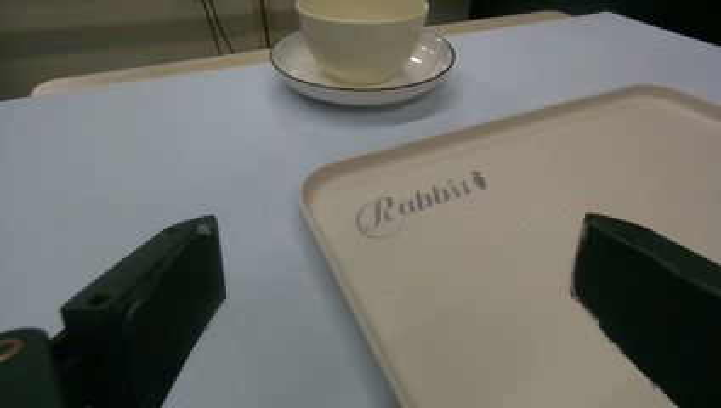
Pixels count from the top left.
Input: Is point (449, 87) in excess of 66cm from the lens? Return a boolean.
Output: false
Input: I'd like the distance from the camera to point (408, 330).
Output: Somewhere near 17.9cm.
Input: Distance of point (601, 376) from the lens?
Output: About 16.6cm.
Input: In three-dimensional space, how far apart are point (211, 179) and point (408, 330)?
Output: Roughly 17.8cm.
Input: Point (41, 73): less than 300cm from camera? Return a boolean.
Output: true
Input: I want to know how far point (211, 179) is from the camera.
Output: Looks like 26.8cm.
